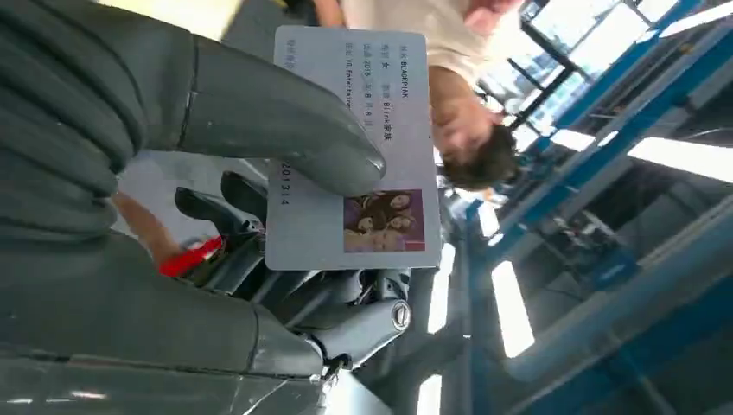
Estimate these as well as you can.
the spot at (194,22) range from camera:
53.6cm
